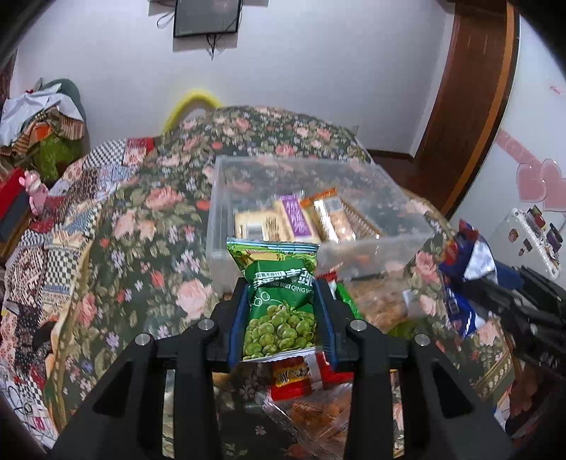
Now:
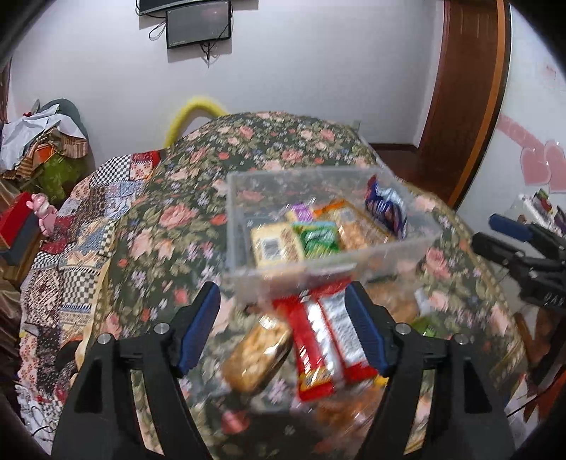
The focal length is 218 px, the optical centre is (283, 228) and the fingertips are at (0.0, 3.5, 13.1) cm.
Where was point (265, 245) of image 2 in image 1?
[248, 231]
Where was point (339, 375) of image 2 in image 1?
[316, 374]
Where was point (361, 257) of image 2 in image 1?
[347, 249]
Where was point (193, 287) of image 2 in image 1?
[171, 271]
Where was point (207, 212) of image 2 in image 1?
[194, 197]
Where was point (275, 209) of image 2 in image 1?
[263, 198]
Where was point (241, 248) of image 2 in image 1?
[222, 232]
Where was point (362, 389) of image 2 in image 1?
[341, 391]
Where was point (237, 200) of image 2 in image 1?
[225, 186]
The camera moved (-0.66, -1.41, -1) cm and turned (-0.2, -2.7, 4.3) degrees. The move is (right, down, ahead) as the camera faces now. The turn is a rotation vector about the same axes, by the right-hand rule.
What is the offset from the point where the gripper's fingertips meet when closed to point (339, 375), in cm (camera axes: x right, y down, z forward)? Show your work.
Same point in image 1: (316, 374)
Lens distortion: too large to triangulate
Depth ≈ 15.2 cm
Right of the camera ≈ 4.8 cm
Down from the camera ≈ 12.6 cm
From the fingertips = (right, down, depth) - fingertips = (4.8, 12.6, 15.2) - (0.0, 3.5, 13.1) = (4.8, 9.1, 2.1) cm
Between the fingers? no
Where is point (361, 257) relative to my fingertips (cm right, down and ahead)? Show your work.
Same point in image 1: (347, 249)
Lens distortion: too large to triangulate
Depth ≈ 20.6 cm
Right of the camera ≈ 7.8 cm
Down from the camera ≈ 2.9 cm
From the fingertips = (right, down, depth) - fingertips = (7.8, 2.9, 20.6) - (0.0, 3.5, 13.1) = (7.8, -0.6, 7.5) cm
Between the fingers? no
